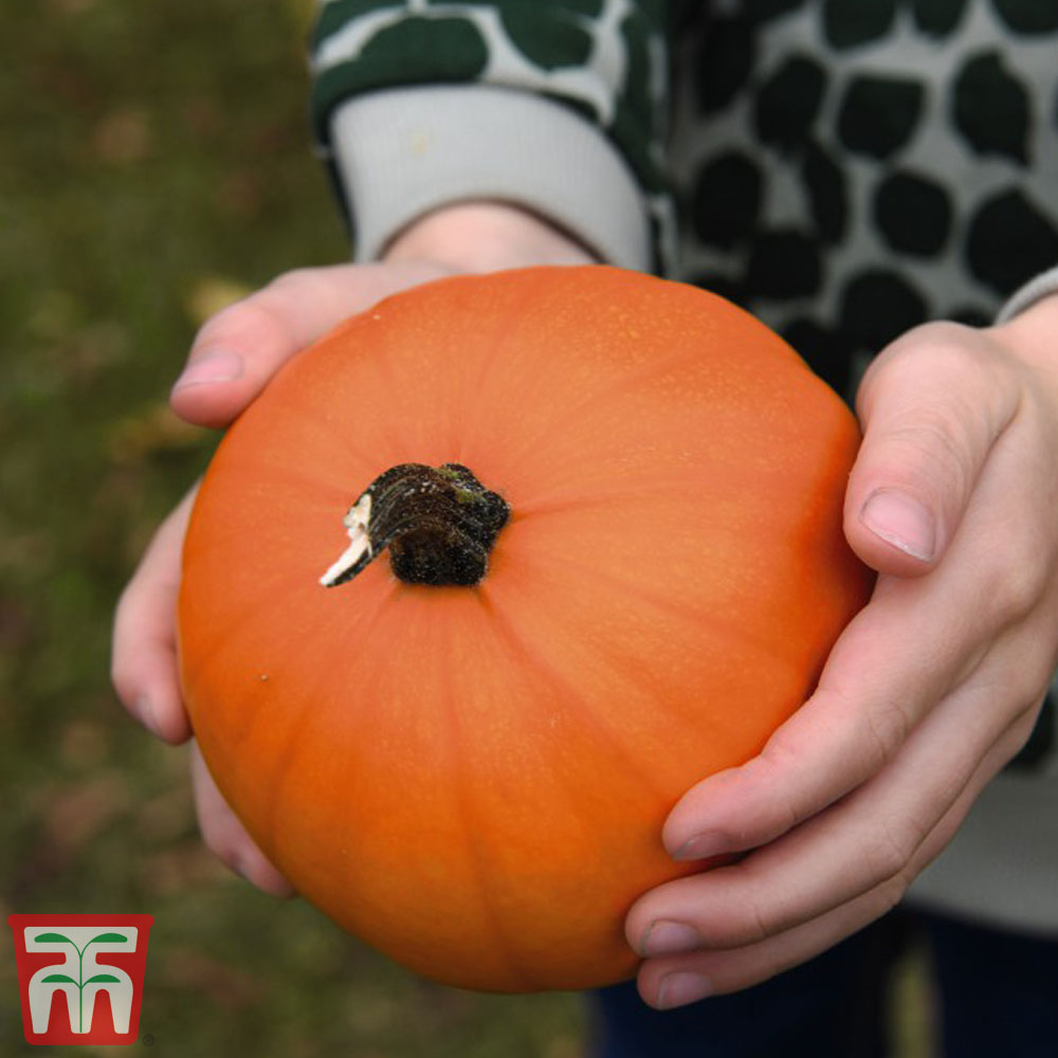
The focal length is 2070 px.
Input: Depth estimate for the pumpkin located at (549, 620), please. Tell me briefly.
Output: Depth: 0.331 m.
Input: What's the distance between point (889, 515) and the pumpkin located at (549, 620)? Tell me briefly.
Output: Estimated: 0.056 m.
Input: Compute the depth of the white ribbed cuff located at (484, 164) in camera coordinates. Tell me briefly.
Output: Roughly 0.430 m.
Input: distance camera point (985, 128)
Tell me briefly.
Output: I'd say 0.420 m.
